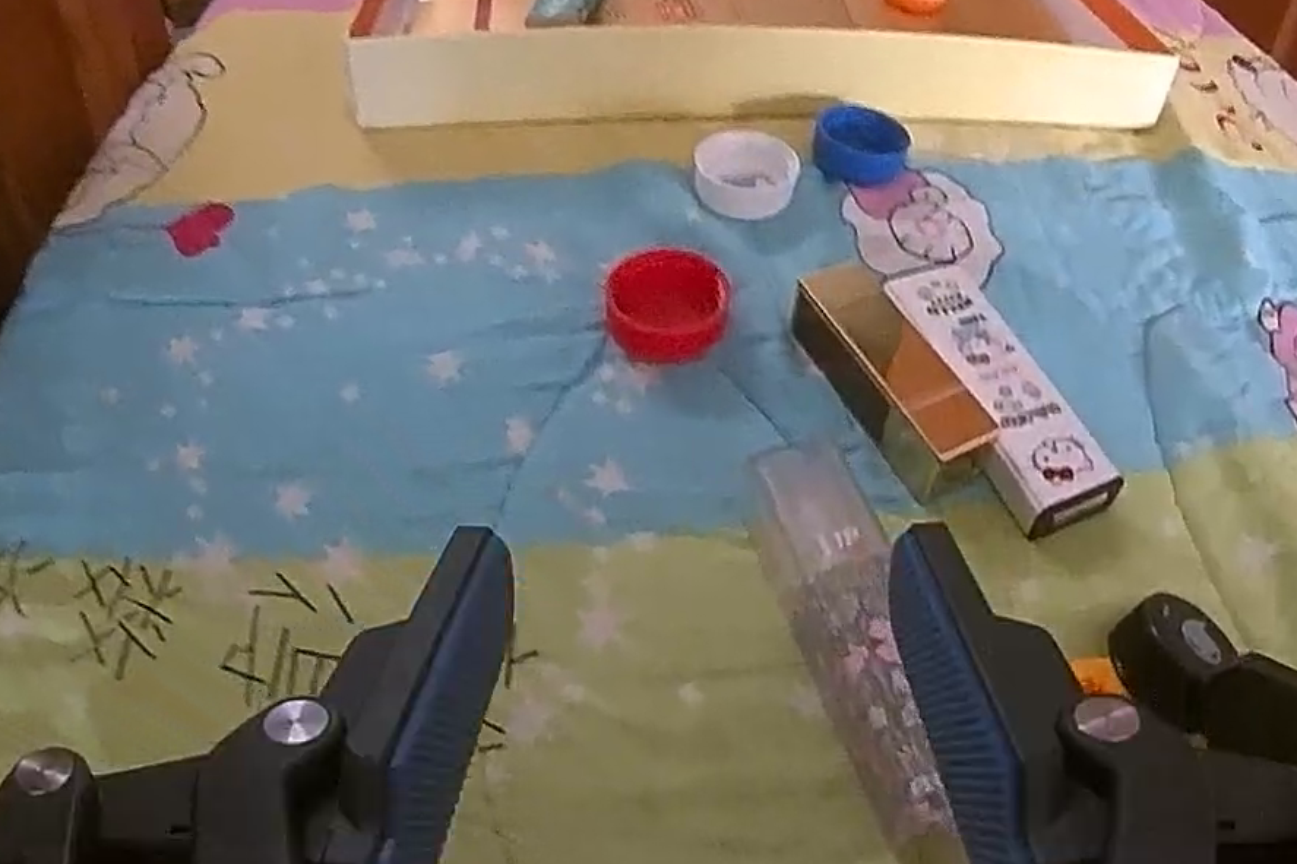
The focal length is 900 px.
Operator: If I'm looking through this camera, how far away is the white cap at <743, 171>? (in m) No need to be exact. Return JSON.
Robot: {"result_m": 0.27}
Operator: Measure how far the smooth red plastic cap at <661, 303> and the white cap at <743, 171> are from each other. (in m) No need to be exact. Return JSON.
Robot: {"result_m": 0.06}
Operator: Is the smooth red plastic cap at <661, 303> small enough across to fit a 0.06 m opening? Return JSON.
Robot: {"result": true}
Operator: Find the depth of the smooth red plastic cap at <661, 303>. (in m) No need to be exact. Return JSON.
Robot: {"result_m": 0.22}
